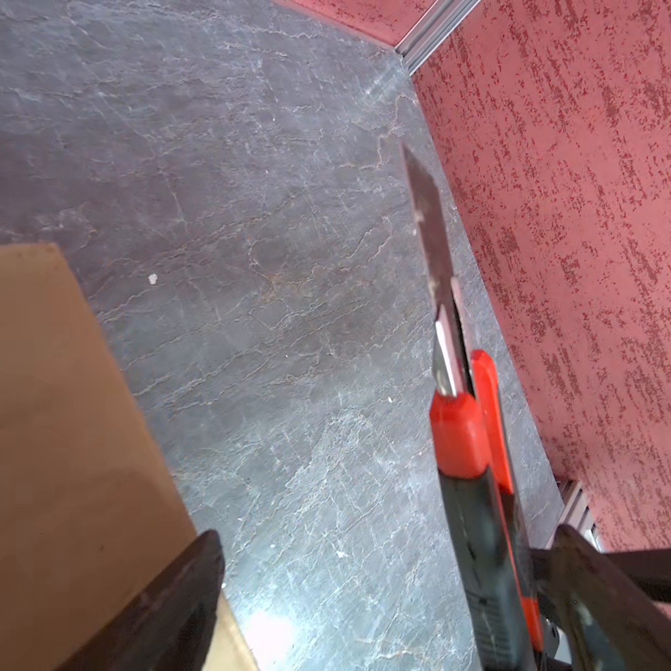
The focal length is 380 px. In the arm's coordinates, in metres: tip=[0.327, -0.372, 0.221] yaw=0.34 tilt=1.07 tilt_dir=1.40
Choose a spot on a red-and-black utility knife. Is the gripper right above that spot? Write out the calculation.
Red-and-black utility knife: pixel (486, 523)
Going straight down, the gripper lands at: (160, 527)
Error right in the image ≈ 0.016 m
Error up in the image ≈ 0.006 m
Image right, in the arm's axes = (cos(yaw), sin(yaw)) = (cos(0.34), sin(0.34)) = (0.943, 0.333)
Image up, in the arm's axes = (-sin(yaw), cos(yaw)) = (-0.333, 0.943)
Move = error right * image right + error up * image up = 0.016 * (0.943, 0.333) + 0.006 * (-0.333, 0.943) = (0.013, 0.011) m
Target = tip + move = (0.327, -0.372) + (0.013, 0.011) = (0.340, -0.361) m
Distance to move = sqrt(0.013^2 + 0.011^2) = 0.017 m
Lined up (within 0.02 m)? 0.017 < 0.02, so yes
